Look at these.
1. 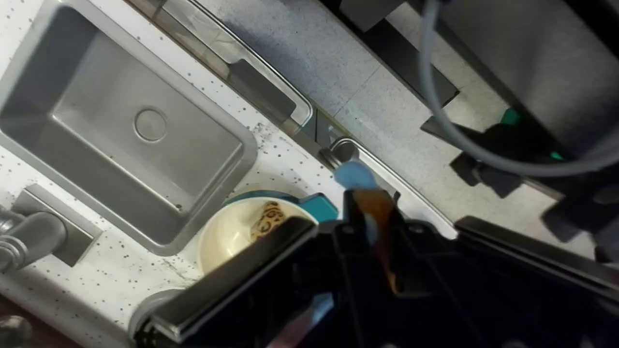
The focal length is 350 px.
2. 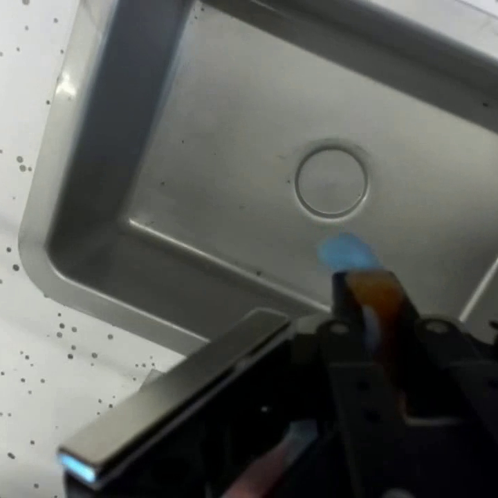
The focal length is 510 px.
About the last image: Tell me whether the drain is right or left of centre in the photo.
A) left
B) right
B) right
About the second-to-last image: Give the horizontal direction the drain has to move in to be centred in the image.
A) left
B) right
B) right
